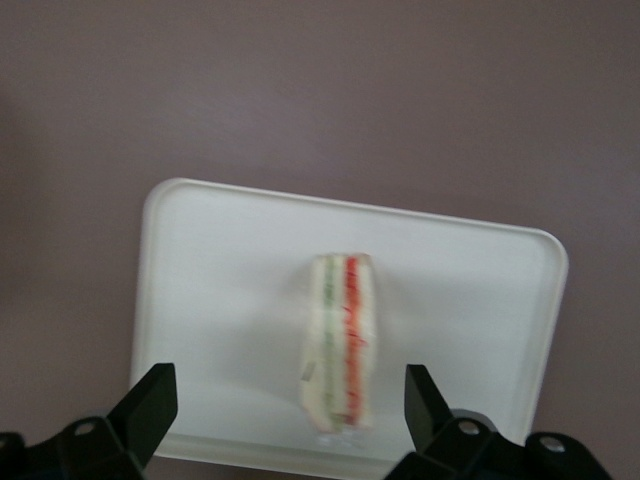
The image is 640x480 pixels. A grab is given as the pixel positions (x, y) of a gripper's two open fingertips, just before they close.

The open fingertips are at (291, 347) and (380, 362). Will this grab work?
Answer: Yes

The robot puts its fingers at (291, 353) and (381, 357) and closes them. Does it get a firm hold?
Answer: Yes

